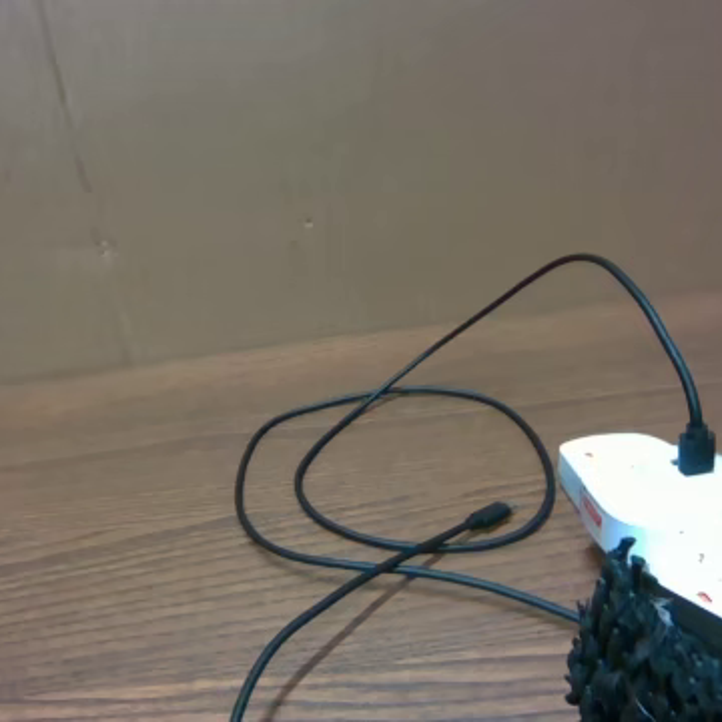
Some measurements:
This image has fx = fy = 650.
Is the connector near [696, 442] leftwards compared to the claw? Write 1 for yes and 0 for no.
0
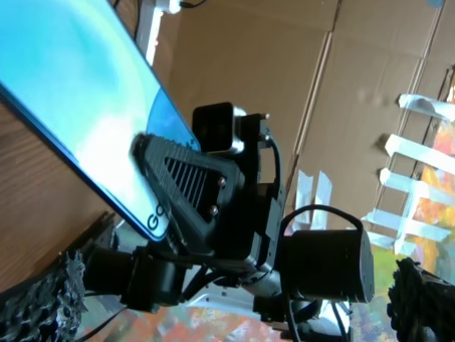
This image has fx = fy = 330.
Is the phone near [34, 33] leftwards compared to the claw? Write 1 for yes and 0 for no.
1
